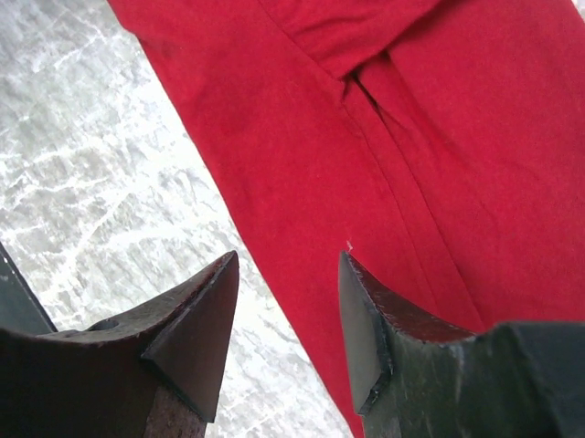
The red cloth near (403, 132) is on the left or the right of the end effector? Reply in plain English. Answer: The red cloth near (403, 132) lies to the gripper's right.
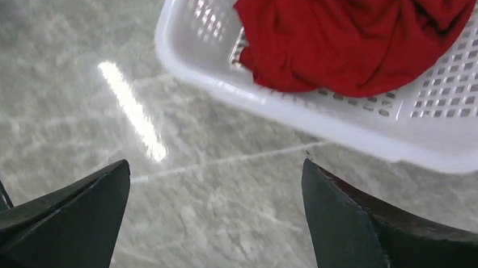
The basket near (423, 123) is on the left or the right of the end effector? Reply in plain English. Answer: The basket near (423, 123) lies to the gripper's right.
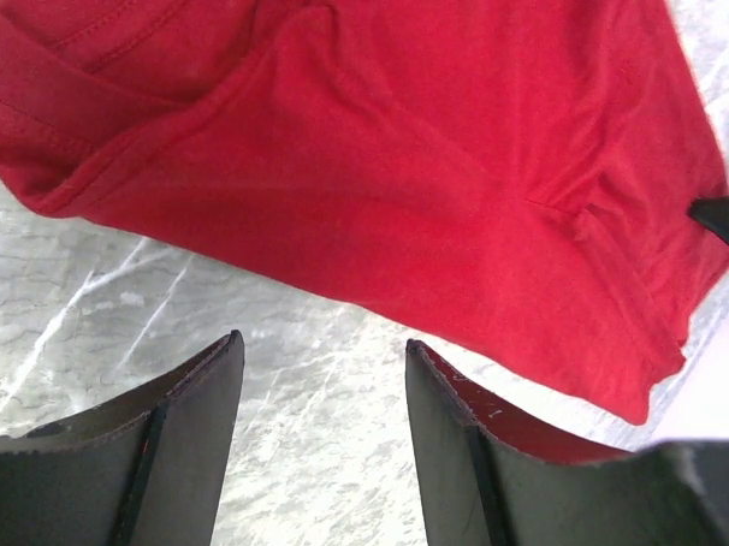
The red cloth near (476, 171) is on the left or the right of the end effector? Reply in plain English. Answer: The red cloth near (476, 171) lies to the gripper's right.
